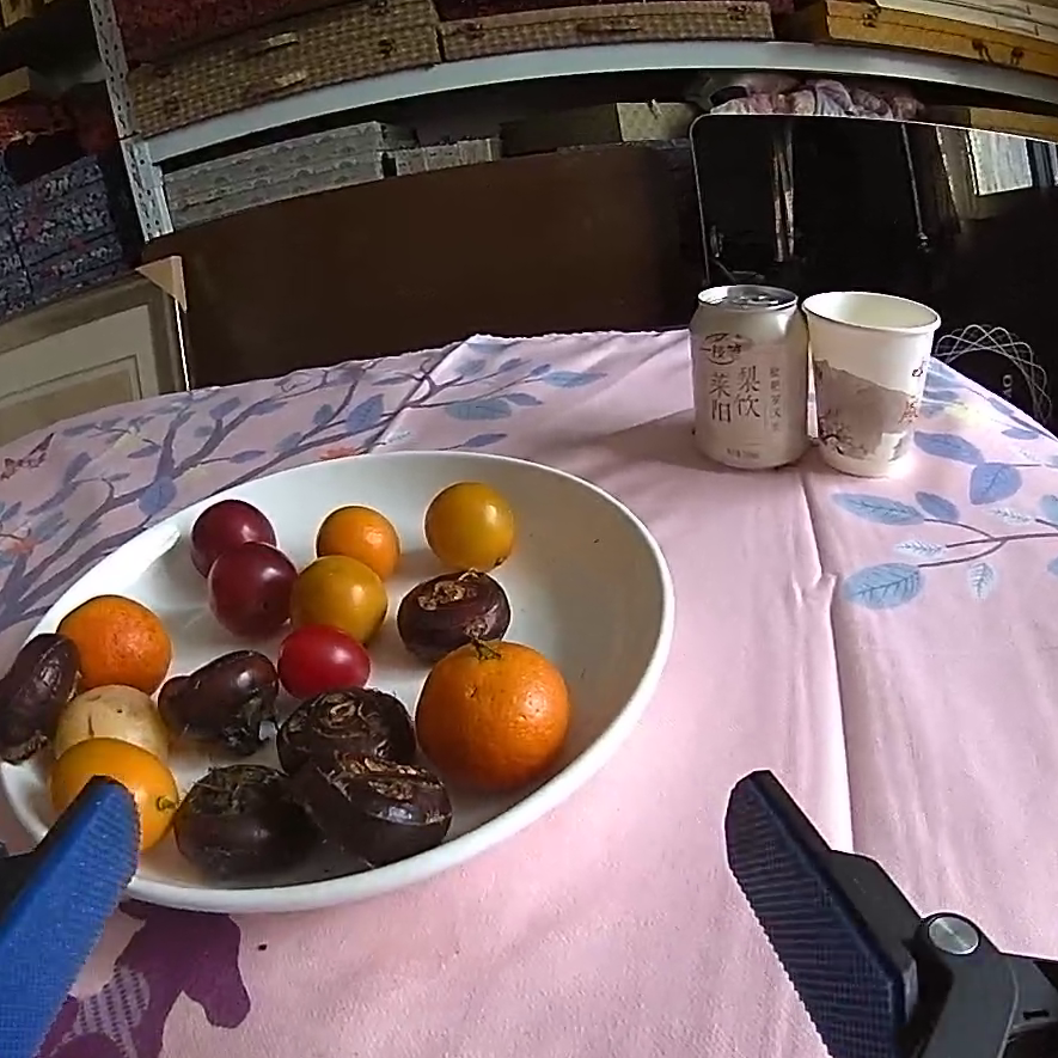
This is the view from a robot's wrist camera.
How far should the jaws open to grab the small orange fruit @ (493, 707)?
Around 4.3 cm across.
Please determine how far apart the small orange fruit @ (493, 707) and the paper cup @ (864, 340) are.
The distance is about 25.2 cm.
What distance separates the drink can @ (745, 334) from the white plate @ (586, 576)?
It comes to 15.5 cm.
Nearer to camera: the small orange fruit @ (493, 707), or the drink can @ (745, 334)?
The small orange fruit is in front.
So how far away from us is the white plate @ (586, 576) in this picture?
Its depth is about 28.6 cm.
